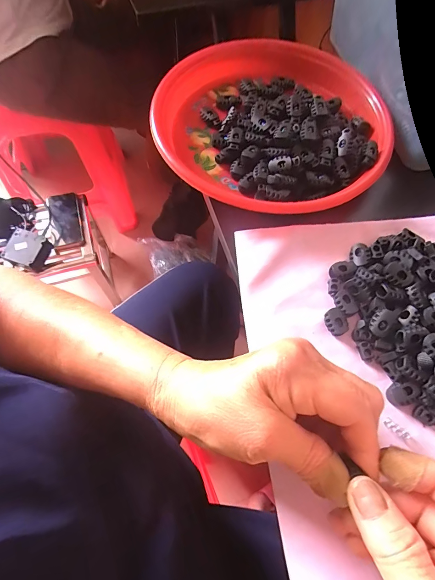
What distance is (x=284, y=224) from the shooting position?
0.969 ft

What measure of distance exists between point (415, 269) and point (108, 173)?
944 mm

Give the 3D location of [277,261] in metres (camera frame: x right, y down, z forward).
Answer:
(0.052, -0.025, 0.286)

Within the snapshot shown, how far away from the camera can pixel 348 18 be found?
14.89 inches

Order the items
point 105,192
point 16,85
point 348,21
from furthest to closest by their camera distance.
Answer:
point 105,192
point 16,85
point 348,21

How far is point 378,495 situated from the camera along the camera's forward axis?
0.17 meters

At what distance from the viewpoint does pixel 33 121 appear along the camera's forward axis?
0.79m

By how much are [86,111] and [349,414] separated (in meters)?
0.99

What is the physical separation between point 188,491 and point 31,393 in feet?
0.57

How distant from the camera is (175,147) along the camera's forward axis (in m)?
0.33

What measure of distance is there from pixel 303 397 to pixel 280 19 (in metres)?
0.69

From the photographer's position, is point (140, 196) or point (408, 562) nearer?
point (408, 562)

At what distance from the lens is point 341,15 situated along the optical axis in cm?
39.4

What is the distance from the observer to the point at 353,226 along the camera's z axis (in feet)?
0.99

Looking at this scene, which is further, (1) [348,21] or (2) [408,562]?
(1) [348,21]

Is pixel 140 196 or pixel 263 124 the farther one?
pixel 140 196

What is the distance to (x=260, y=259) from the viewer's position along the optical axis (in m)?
0.29

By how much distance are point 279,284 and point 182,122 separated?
0.695 ft

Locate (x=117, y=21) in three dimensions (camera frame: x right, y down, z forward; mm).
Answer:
(-210, -563, 685)

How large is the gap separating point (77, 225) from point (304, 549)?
789mm

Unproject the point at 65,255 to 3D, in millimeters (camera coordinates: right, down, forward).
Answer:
(-371, -83, 796)

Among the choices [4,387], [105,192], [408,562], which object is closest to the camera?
[408,562]

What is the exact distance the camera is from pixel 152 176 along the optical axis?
1202 millimetres
